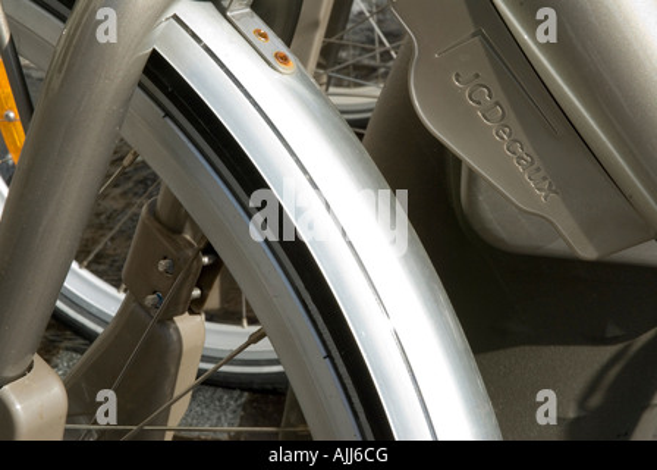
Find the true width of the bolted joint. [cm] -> 5.2
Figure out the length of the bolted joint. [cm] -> 7.6
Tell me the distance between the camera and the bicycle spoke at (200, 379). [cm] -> 104.6
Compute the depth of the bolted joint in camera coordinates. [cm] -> 113.4
